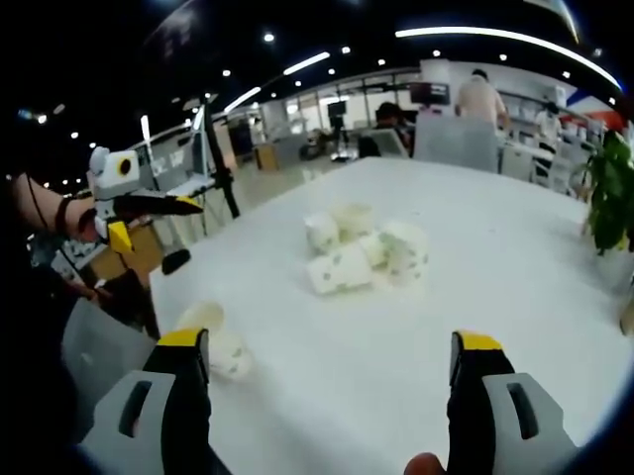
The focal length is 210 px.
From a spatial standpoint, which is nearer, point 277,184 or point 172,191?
point 172,191

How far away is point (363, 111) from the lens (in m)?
5.17

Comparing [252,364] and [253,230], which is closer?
[252,364]

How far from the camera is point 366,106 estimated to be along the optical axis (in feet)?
16.60

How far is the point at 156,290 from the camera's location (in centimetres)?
38.2

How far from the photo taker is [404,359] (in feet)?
0.66

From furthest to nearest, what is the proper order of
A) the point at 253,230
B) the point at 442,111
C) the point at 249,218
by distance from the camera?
the point at 442,111
the point at 249,218
the point at 253,230

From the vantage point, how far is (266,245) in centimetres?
47.1

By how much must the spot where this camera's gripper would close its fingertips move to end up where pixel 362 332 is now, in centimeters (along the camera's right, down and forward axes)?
(3.2, 6.0, 11.9)

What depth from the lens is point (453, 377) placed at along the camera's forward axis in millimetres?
70

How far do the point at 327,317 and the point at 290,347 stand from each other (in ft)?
0.22

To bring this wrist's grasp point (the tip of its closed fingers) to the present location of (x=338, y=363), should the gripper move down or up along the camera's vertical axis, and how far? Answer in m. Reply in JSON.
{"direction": "down", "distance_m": 0.087}

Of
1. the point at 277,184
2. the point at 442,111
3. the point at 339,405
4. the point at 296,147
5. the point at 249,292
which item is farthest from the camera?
the point at 296,147

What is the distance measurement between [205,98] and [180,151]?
555.0 cm

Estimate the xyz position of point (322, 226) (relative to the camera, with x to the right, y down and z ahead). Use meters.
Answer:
(-0.009, -0.023, 0.335)

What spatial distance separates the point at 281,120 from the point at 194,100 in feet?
8.63

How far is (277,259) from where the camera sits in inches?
16.36

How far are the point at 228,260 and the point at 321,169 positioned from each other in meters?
4.26

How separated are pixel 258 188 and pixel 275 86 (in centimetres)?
356.0

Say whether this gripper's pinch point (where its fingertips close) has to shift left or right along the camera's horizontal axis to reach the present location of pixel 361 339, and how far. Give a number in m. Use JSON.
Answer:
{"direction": "right", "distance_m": 0.030}

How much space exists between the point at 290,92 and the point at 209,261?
251.38 inches

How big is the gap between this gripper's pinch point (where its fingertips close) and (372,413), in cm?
12.6

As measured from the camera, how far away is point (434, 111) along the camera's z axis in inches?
89.05

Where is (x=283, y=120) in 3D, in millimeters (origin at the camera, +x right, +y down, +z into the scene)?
(-1280, -3510, 5304)

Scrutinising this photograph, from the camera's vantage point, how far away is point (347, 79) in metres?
4.66

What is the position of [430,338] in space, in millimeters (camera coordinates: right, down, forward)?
(125, 120, 215)

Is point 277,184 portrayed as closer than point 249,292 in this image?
No
